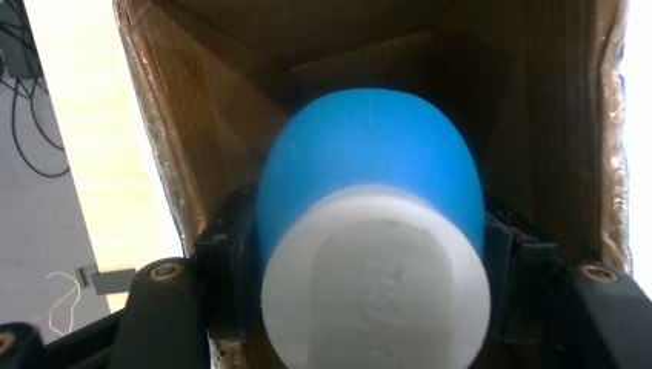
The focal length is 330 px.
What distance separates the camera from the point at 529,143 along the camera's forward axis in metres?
0.083

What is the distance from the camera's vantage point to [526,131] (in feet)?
0.273

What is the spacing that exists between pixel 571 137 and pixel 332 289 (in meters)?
0.069

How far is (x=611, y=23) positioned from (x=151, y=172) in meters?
0.299

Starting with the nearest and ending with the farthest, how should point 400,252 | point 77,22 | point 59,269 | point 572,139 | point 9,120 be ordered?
point 400,252 → point 572,139 → point 77,22 → point 9,120 → point 59,269

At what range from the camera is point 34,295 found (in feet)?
3.734

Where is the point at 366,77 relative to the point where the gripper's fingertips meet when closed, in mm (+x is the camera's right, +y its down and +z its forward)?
(19, -82, 119)

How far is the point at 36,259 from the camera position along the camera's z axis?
3.647 ft

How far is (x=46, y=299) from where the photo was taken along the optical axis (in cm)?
113.5

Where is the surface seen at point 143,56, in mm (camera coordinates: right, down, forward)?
(-42, -29, 76)

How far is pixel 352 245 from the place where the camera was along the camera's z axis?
0.059 meters

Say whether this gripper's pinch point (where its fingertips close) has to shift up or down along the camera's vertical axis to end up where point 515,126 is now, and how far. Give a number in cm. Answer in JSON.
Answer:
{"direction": "up", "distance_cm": 2.3}

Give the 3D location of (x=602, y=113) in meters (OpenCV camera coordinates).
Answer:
(0.057, -0.015, 0.068)

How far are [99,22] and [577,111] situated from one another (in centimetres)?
32.4

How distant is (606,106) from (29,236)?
1.478m

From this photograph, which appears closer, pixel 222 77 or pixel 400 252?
pixel 400 252

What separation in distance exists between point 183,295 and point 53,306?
1465 millimetres

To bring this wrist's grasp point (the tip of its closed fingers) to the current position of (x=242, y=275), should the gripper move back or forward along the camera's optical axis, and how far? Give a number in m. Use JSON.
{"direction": "back", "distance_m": 0.040}

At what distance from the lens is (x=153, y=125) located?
0.079 meters

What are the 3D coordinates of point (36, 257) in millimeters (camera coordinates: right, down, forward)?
(-974, 244, 1111)

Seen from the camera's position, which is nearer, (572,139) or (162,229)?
(572,139)

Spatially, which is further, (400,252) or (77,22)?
(77,22)

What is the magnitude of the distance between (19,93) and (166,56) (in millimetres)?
1310

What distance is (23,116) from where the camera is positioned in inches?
40.21

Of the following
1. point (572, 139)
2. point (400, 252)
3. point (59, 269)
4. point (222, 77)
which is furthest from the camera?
point (59, 269)

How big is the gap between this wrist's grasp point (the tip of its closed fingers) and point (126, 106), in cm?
24.7

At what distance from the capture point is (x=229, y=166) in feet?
0.295
